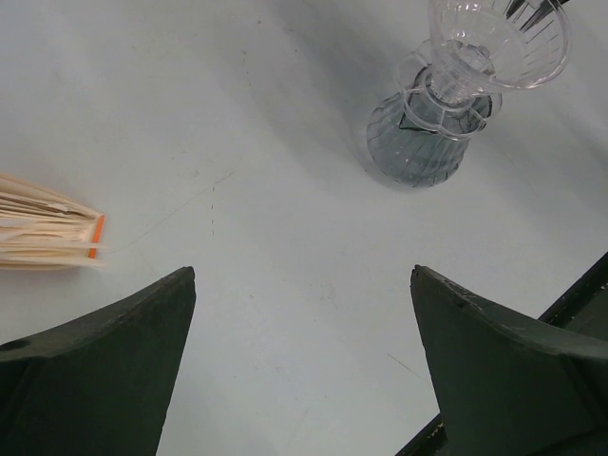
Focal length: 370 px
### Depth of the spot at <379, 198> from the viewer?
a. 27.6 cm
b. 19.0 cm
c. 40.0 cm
c

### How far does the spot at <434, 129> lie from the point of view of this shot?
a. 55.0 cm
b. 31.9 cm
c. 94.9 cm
b

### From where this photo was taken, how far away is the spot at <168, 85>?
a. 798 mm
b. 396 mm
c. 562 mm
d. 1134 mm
b

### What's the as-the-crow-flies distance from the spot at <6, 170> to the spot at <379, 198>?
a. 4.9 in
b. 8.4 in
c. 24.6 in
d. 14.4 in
d

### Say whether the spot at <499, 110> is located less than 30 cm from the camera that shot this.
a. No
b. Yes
a

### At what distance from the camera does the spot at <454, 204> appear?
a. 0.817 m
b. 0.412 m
b

